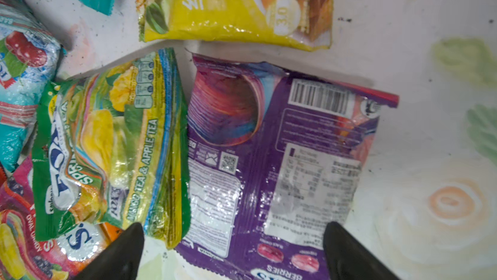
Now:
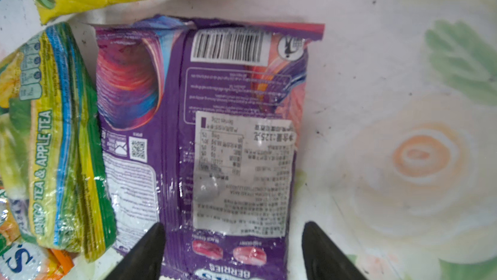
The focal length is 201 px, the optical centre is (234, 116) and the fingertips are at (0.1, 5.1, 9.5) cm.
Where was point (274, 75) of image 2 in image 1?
[354, 126]
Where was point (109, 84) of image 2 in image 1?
[210, 106]
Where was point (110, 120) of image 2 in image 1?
[203, 134]
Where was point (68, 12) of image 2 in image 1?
[173, 38]
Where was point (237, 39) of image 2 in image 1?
[327, 93]
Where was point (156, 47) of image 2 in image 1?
[258, 86]
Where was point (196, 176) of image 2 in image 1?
[277, 192]
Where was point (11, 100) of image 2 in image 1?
[126, 106]
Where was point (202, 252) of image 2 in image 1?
[265, 255]
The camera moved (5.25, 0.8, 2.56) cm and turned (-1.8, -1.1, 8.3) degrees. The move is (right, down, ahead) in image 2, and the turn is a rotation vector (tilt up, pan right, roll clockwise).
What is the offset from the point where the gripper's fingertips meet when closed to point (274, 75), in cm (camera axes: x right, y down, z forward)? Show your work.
Match in image 1: (354, 126)
Lens distortion: small
Without the rotation = (354, 126) rotated by (1.8, 1.1, -8.3) degrees = (359, 102)
Disparity in x = 359 - 274 = 85 px
Pixels from centre = 359 - 234 = 125 px
Depth = (focal length × move right - pixels from centre × move ahead) / disparity = (201 × 5.25 - 125 × 2.56) / 85 = (1055.25 - 320) / 85 = 735.25 / 85 = 8.7 cm
Right of the camera ≈ 1.7 cm
Down from the camera ≈ -1.6 cm
Offset = (right, down, depth) - fingertips = (1.7, -1.6, 8.7) - (0.1, 5.1, 9.5) = (1.6, -6.7, -0.8) cm
Between the fingers? no
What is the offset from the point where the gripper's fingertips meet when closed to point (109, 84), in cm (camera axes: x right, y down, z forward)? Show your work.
Match in image 1: (210, 106)
Lens distortion: small
Without the rotation = (210, 106) rotated by (1.8, 1.1, -8.3) degrees = (212, 103)
Disparity in x = 212 - 109 = 103 px
Pixels from centre = 212 - 234 = -22 px
Depth = (focal length × move right - pixels from centre × move ahead) / disparity = (201 × 5.25 - (-22) × 2.56) / 103 = (1055.25 - (-56.32)) / 103 = 1111.57 / 103 = 10.8 cm
Right of the camera = (x - centre x) × depth / focal length = (109 - 234) × 10.8 / 201 = -6.7 cm
Down from the camera = (y - centre y) × depth / focal length = (84 - 116) × 10.8 / 201 = -1.7 cm
Offset = (right, down, depth) - fingertips = (-6.7, -1.7, 10.8) - (0.1, 5.1, 9.5) = (-6.8, -6.8, 1.3) cm
Between the fingers? no
